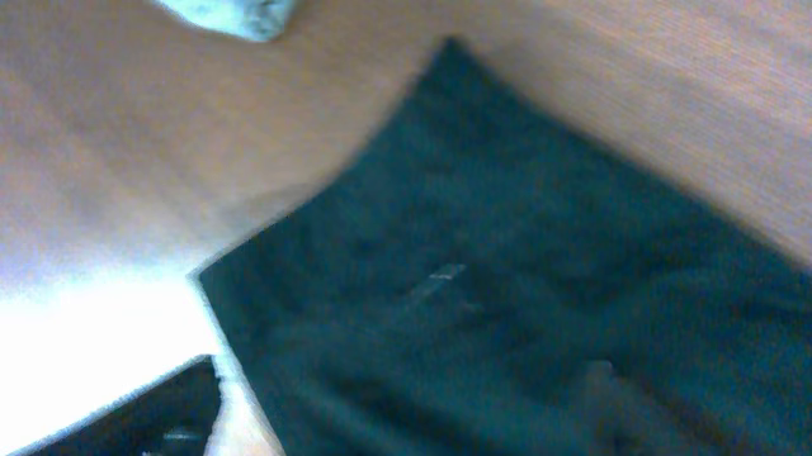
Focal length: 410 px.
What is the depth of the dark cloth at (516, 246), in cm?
24.4
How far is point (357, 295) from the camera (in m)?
0.263
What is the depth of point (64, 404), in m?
0.306
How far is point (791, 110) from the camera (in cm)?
21.9
